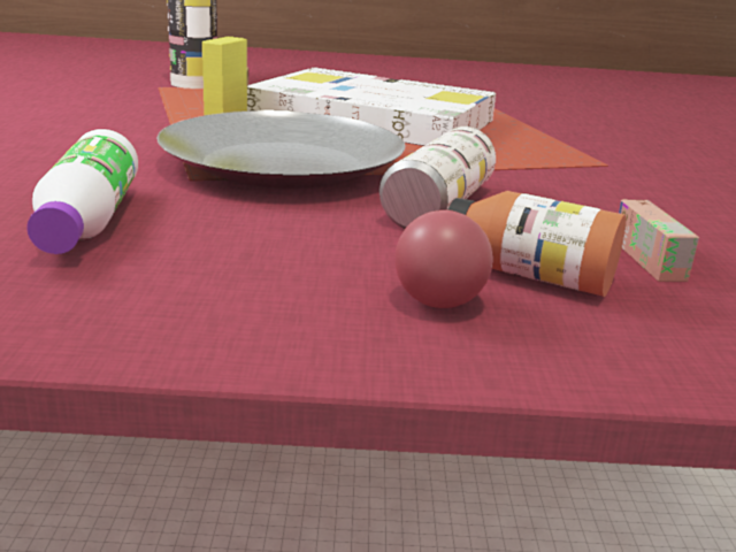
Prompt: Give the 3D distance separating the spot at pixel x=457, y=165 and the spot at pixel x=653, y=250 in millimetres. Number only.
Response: 153

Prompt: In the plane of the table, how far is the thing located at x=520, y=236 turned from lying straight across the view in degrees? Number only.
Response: 28

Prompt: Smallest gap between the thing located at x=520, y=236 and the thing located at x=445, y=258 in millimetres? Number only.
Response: 21

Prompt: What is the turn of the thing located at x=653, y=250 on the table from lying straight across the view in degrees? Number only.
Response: 83

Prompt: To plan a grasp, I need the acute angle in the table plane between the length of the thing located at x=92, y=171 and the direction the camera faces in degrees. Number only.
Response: 7

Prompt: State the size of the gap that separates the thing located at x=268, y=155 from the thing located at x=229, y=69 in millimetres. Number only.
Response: 39

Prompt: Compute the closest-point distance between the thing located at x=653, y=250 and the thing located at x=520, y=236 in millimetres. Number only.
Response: 28

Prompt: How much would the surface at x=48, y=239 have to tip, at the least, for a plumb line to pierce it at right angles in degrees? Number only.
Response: 90

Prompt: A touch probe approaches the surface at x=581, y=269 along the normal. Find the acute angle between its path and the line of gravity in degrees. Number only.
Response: 81

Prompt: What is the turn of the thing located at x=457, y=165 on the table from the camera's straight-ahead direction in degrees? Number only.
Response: 23

